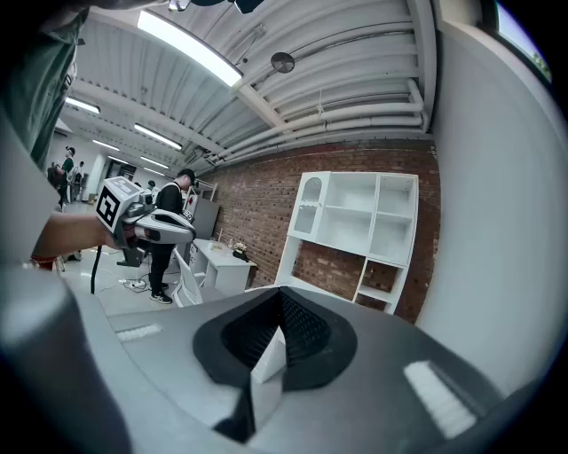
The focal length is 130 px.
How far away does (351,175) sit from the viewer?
3.444 feet

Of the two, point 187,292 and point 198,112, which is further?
point 198,112

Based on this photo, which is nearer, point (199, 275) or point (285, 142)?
point (199, 275)

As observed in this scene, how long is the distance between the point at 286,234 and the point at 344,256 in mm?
743

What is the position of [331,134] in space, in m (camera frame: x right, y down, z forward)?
(0.587, -1.047, 1.386)

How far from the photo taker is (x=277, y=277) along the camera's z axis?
1.249 m

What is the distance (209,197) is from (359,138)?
11.171 feet

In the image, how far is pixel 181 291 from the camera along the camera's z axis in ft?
3.284

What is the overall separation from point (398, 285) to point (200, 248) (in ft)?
7.250

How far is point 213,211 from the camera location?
266.7cm

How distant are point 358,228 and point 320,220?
376 mm

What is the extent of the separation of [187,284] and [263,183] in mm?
1752

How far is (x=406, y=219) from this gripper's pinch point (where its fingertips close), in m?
1.097

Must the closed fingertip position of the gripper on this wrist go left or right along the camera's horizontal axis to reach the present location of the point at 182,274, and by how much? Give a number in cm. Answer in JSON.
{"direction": "left", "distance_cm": 88.6}

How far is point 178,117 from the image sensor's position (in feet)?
6.186

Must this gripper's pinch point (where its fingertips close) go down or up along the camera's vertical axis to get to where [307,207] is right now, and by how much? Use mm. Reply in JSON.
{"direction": "up", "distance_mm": 190}

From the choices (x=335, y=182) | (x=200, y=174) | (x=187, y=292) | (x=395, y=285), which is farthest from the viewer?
(x=200, y=174)

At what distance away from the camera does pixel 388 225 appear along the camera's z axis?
3.190 ft

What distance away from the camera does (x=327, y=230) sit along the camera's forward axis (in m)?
1.274

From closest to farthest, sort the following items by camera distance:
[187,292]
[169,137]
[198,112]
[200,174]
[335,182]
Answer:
1. [187,292]
2. [335,182]
3. [198,112]
4. [169,137]
5. [200,174]

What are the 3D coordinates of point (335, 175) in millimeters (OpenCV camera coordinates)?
(481, -428, 1144)

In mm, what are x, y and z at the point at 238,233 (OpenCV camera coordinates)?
(-761, 203, 2255)

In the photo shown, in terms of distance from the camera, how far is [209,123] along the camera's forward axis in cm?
207.8

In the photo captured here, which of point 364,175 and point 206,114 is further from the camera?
point 206,114

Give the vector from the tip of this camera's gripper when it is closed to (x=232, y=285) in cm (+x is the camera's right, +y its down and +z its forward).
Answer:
(-61.3, 74.3, 143.9)

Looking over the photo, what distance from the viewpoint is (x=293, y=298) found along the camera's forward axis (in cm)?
9.0

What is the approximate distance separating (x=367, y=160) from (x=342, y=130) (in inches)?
18.13
